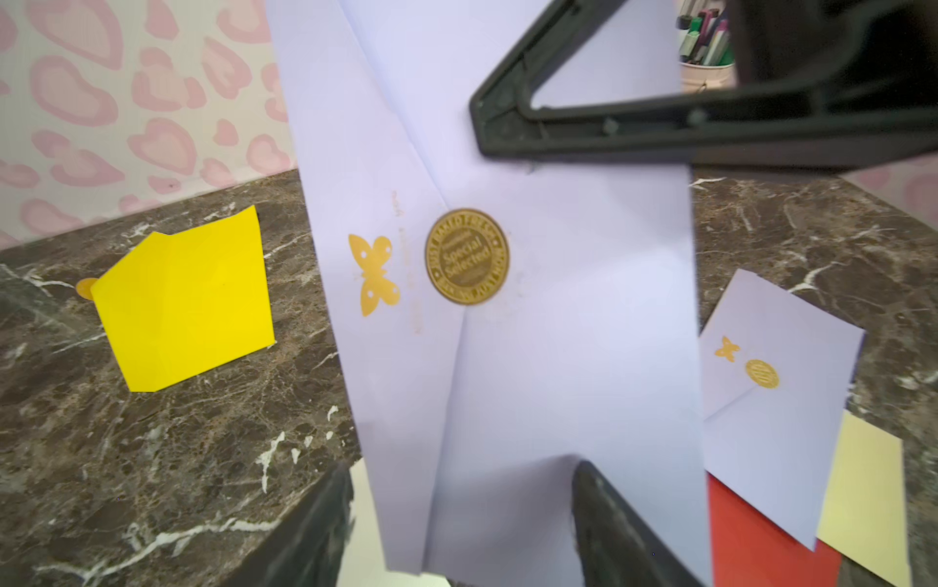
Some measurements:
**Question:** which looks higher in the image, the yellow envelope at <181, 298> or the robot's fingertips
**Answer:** The yellow envelope at <181, 298>.

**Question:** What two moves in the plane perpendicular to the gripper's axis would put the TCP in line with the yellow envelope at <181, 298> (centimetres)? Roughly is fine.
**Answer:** Left by 31 centimetres and down by 8 centimetres.

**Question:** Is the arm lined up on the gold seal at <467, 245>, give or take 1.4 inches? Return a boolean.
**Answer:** False

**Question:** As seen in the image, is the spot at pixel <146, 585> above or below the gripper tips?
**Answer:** Below.

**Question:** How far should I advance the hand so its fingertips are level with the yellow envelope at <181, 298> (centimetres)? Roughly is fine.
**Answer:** 26 centimetres.

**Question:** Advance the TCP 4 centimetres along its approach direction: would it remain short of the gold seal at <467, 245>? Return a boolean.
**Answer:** False

